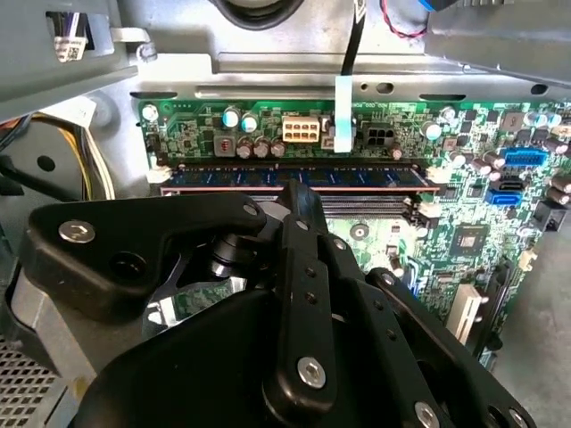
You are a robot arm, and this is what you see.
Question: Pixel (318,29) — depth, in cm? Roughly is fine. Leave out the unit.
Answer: 18

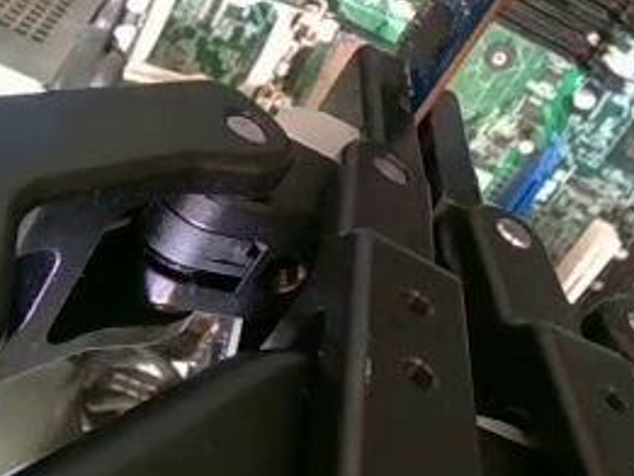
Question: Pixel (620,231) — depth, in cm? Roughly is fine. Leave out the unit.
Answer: 40

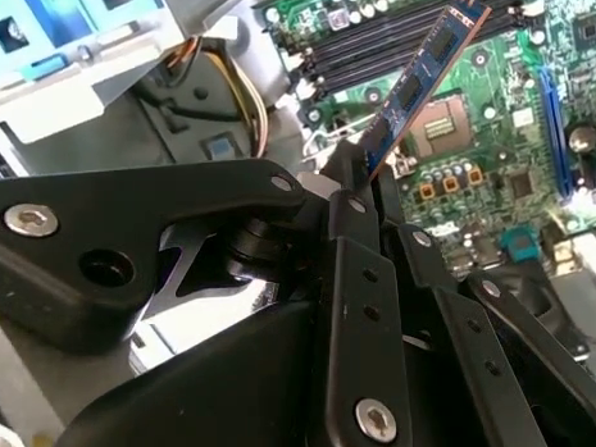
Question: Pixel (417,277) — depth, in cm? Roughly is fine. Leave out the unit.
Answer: 11

